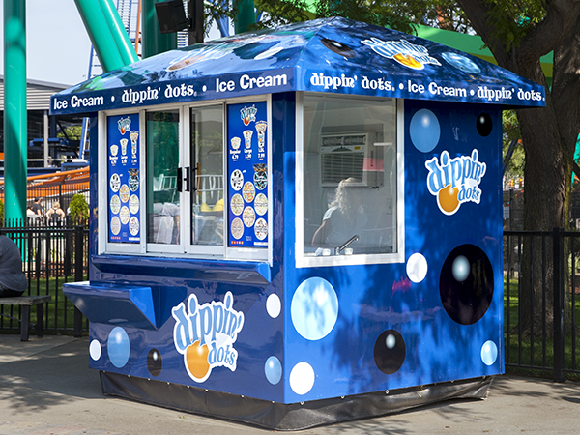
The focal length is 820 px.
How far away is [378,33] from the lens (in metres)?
6.76

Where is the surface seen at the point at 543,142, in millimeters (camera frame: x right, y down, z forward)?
(2836, -837, 9074)

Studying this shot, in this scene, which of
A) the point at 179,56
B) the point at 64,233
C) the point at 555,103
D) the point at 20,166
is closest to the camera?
the point at 179,56

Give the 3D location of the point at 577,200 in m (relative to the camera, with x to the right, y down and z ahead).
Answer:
(6.49, -0.38, 18.29)

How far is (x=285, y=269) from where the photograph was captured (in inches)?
224

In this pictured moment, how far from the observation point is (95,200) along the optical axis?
281 inches

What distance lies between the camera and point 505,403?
6604 millimetres

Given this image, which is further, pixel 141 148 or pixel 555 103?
pixel 555 103

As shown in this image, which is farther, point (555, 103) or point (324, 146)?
point (555, 103)

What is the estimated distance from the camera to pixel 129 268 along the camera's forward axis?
6799 mm

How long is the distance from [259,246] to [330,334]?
82 centimetres

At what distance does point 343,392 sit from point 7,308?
332 inches

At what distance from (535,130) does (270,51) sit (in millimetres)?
4288

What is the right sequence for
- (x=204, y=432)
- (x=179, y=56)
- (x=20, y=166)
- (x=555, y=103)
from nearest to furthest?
(x=204, y=432) → (x=179, y=56) → (x=555, y=103) → (x=20, y=166)

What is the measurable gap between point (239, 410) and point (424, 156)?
7.84 feet

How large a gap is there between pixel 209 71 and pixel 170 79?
0.33 metres

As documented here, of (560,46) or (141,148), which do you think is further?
(560,46)

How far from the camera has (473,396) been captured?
6.74m

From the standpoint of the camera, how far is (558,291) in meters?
7.35

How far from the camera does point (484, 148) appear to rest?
22.0ft

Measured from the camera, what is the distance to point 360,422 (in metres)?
6.03

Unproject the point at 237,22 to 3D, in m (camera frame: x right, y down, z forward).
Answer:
(-0.75, -2.77, 11.72)

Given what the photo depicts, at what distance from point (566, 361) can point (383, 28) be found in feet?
13.1
